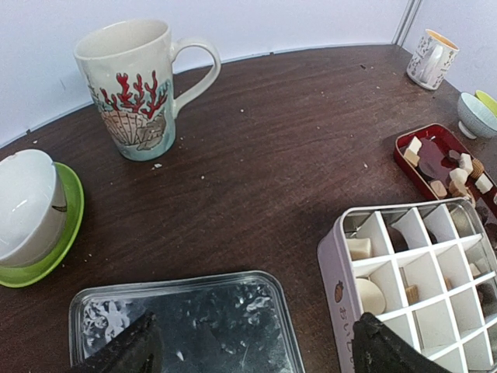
Would moving the gripper left in the camera's view bring it closer to the mug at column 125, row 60?
1) no
2) yes
Answer: 2
If the green saucer at column 74, row 211 swapped spots with whatever lies at the centre of the frame, would the centre item head right or left?
1) left
2) right
Answer: 1
If the image centre were the origin and the x-axis pointed left, would the white bowl at column 33, row 207's x value be negative or positive?
1) negative
2) positive
Answer: 2
Suppose someone nudged the mug farther from the gripper. In the camera's view, would it shift right or left?
1) left
2) right
Answer: 1
To retreat from the white bowl at column 33, row 207, should a gripper at the image's centre head right or left in the picture?
1) left
2) right
Answer: 2
